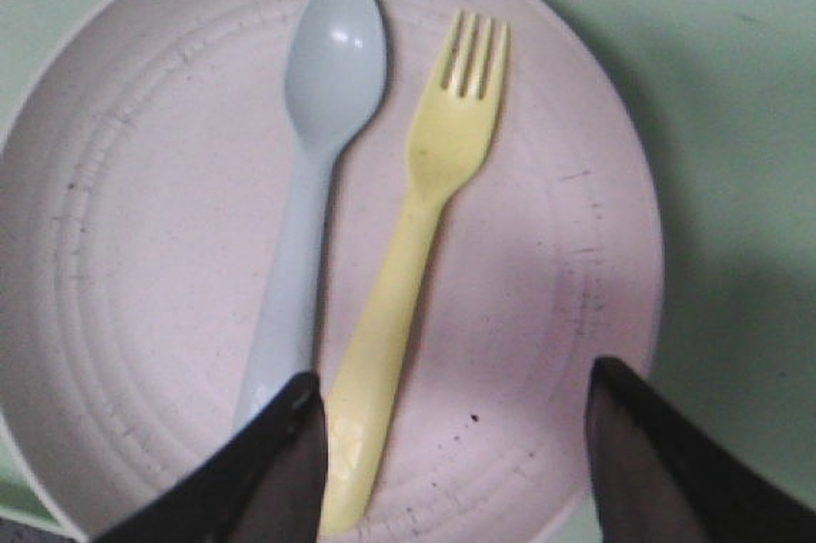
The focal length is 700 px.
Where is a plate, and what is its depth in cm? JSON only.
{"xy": [147, 161], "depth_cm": 22.2}
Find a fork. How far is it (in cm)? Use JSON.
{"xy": [454, 121], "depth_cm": 21.0}
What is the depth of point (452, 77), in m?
0.212
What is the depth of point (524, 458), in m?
0.192
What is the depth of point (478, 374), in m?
0.208
